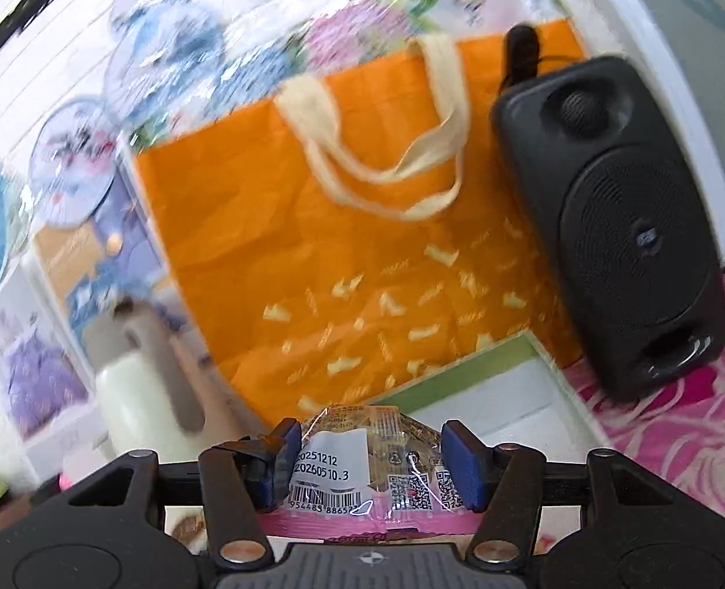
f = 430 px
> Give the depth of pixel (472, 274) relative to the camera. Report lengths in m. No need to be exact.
roughly 0.34m
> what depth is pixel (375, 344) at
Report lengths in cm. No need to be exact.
roughly 35cm
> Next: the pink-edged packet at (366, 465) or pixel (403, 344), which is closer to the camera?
the pink-edged packet at (366, 465)
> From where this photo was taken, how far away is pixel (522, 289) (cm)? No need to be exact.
roughly 35cm
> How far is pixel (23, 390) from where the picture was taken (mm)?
roughly 481mm
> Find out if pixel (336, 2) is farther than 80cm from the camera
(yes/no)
no
